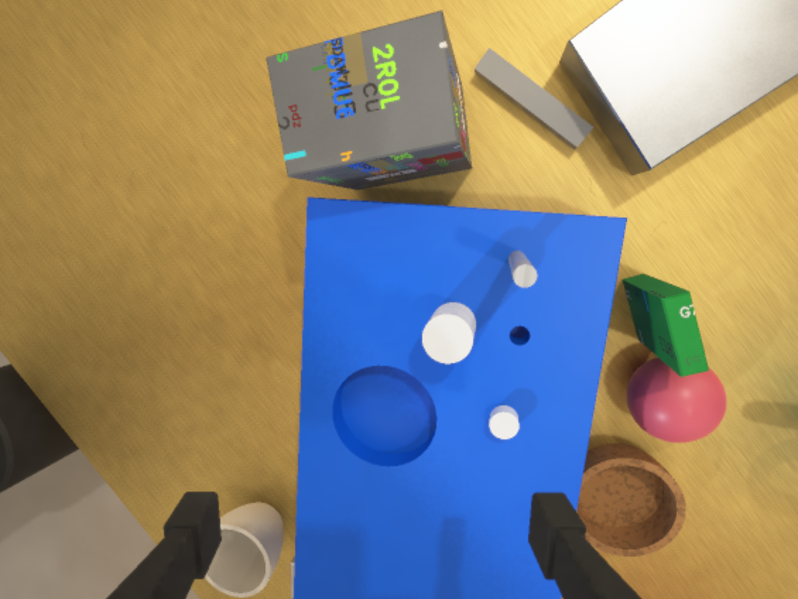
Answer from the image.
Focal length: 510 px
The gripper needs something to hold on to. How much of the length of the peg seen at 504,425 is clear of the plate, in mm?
8
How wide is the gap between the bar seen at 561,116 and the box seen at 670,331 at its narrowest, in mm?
71
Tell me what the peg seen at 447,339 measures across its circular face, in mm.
19
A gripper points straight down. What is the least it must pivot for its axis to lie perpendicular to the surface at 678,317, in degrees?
0
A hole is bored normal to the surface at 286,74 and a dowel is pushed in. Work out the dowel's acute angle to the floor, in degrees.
90
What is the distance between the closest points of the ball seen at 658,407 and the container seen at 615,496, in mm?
14
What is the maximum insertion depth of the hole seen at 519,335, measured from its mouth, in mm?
14
